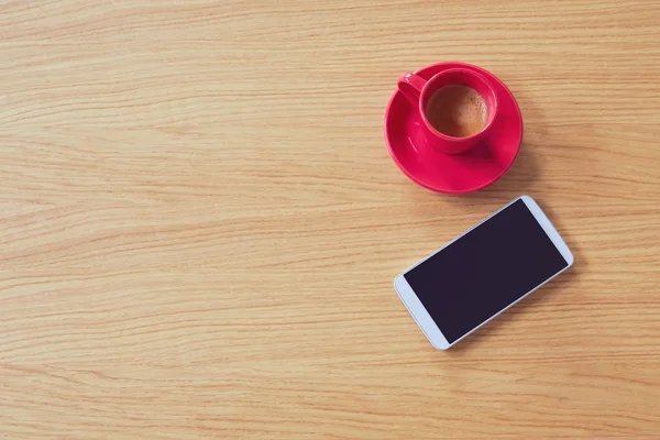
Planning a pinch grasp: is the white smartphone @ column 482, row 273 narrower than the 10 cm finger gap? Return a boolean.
True
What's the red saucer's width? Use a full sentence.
The real-world width of the red saucer is close to 11.3 cm.
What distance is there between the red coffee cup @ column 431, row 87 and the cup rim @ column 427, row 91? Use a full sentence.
A straight line from the red coffee cup @ column 431, row 87 to the cup rim @ column 427, row 91 would be 0.5 cm long.
